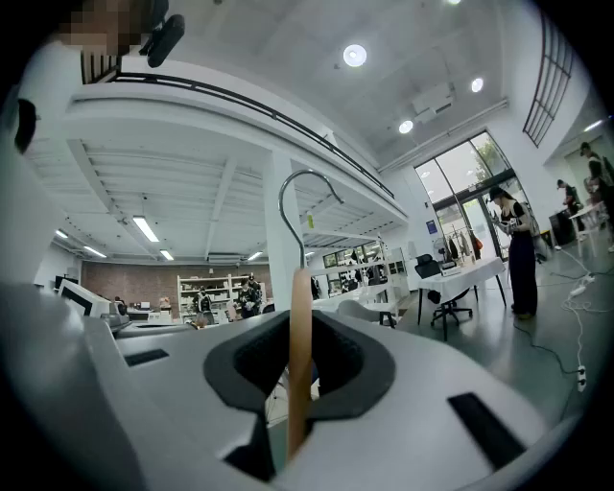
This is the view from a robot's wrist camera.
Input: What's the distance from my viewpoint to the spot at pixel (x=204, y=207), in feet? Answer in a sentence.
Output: It's about 7.7 feet away.
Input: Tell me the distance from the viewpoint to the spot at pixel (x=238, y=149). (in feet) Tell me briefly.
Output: Approximately 4.0 feet.
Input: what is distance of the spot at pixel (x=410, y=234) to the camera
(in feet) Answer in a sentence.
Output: Its depth is about 14.5 feet.
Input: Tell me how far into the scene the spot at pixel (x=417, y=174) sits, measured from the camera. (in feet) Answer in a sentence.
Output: It's 14.1 feet away.
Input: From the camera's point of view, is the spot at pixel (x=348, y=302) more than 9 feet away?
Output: no
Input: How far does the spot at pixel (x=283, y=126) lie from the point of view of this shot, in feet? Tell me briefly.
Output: Depth: 4.7 feet.
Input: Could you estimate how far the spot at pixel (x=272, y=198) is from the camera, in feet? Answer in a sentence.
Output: I'd estimate 4.0 feet.
